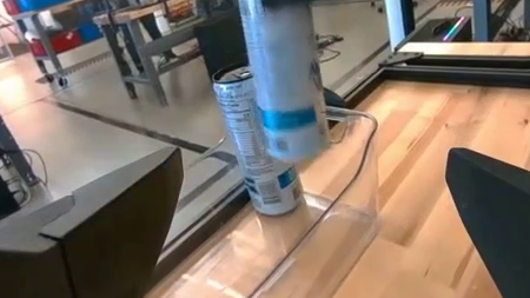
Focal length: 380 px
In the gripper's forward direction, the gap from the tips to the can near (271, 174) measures 24 cm.
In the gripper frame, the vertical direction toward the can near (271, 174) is down.
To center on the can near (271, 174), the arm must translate left.
